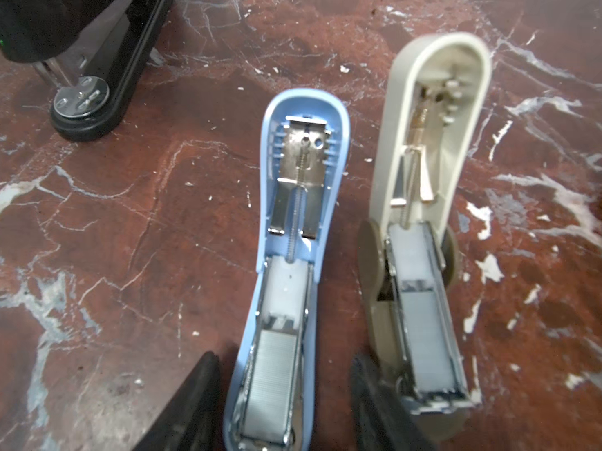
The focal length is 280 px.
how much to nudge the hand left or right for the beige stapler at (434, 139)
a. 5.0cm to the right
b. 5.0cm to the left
a
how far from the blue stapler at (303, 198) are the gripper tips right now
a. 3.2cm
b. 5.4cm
b
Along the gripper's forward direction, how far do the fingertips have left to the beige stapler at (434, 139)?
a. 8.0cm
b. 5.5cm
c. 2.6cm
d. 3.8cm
c
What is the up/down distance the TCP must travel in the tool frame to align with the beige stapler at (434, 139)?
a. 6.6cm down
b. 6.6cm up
b
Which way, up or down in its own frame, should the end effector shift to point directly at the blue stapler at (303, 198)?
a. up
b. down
a
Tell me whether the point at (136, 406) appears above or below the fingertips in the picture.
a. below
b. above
a
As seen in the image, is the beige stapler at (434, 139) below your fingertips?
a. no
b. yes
a
